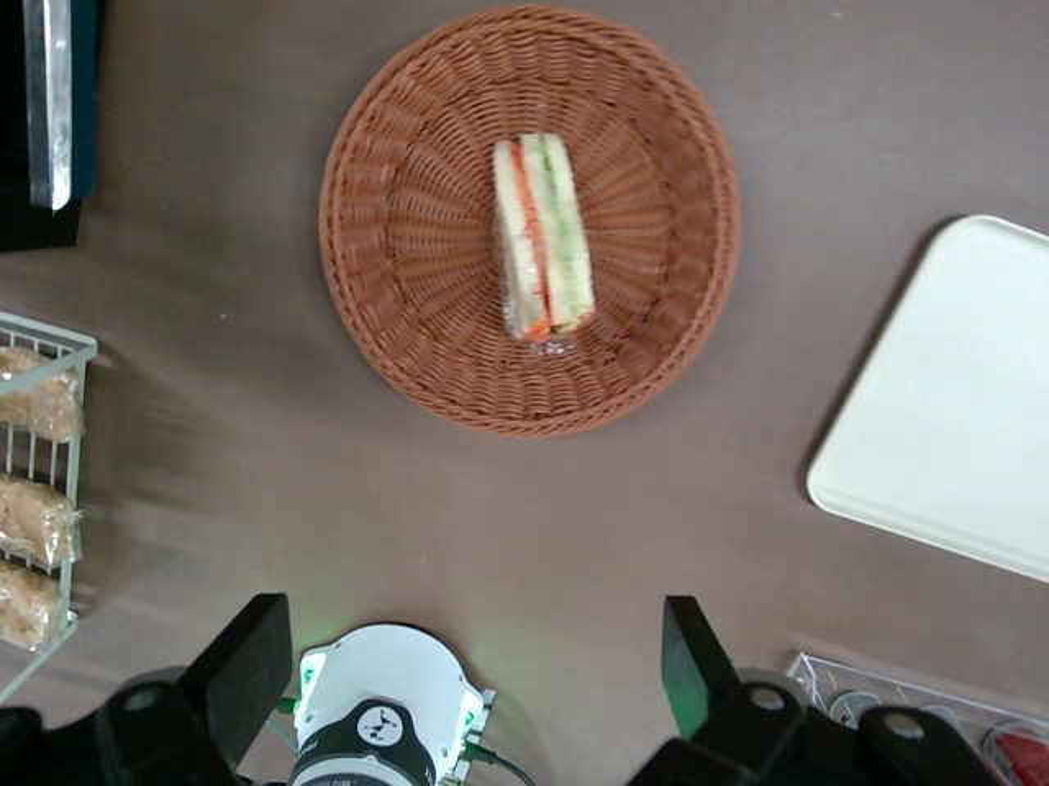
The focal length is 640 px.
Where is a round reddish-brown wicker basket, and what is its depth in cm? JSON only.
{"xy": [394, 311], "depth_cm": 49.9}
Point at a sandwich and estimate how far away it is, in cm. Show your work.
Position in the image: (544, 238)
Edges: (501, 240), (584, 233)
Size in the image = sqrt((584 - 501)^2 + (240 - 233)^2) = 83 px
Actual size: about 5.6 cm
Distance = focal length * actual size / size in the image = 640 * 5.6 / 83 = 43.2 cm
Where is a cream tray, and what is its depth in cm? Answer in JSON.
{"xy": [967, 442], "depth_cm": 53.8}
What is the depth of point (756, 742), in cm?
9.3
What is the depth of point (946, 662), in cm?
62.0
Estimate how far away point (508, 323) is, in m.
0.481
